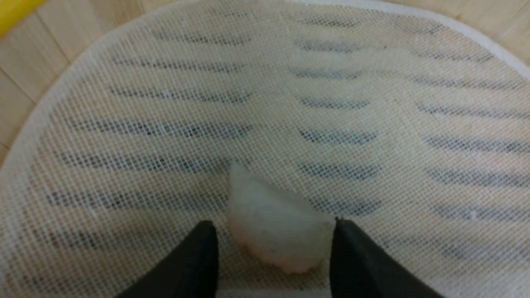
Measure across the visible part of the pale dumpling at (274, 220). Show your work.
True span ≈ 2.5 cm
Opposite edges: (256, 255), (290, 192)
Apparent span = √((290 − 256)² + (255 − 192)²) = 72 px
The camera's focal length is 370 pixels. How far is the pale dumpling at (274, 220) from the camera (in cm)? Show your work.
Distance from the camera = focal length × true span / apparent span = 370 × 2.5 / 72 = 12.8 cm
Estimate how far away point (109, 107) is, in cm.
13.8
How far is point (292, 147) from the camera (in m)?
0.139
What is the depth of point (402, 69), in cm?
15.8
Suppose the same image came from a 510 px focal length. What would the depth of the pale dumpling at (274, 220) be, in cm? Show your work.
Distance from the camera = focal length × true span / apparent span = 510 × 2.5 / 72 = 17.7 cm
